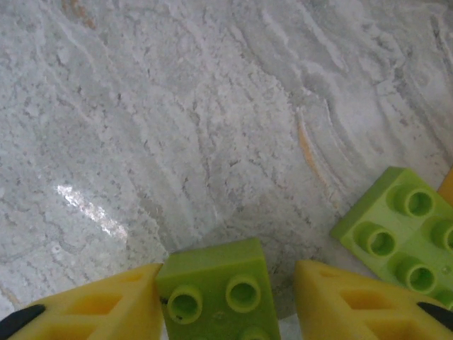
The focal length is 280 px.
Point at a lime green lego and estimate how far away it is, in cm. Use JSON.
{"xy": [214, 288], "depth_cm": 7.5}
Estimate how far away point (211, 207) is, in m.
0.095
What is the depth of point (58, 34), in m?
0.092
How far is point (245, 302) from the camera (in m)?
0.074
